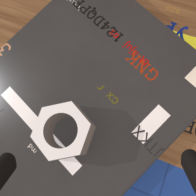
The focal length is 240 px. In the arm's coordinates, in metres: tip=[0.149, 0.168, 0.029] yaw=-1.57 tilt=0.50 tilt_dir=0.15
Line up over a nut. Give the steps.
Nut: pixel (48, 126)
Going straight down, the gripper lands at: (112, 156)
Offset right in the image ≈ -0.046 m
Offset up in the image ≈ 0.023 m
Image right, in the arm's axes = (cos(yaw), sin(yaw)) = (cos(-1.57), sin(-1.57)) = (0.001, -1.000)
Image up, in the arm's axes = (-sin(yaw), cos(yaw)) = (1.000, 0.001)
Move = offset right * image right + offset up * image up = -0.046 * (0.001, -1.000) + 0.023 * (1.000, 0.001) = (0.023, 0.046) m
Goal = tip + move = (0.149, 0.168) + (0.023, 0.046) = (0.172, 0.214) m
Length of the move = sqrt(0.023^2 + 0.046^2) = 0.051 m
Lined up before the move (within 0.02 m)? 0.051 >= 0.02, so no
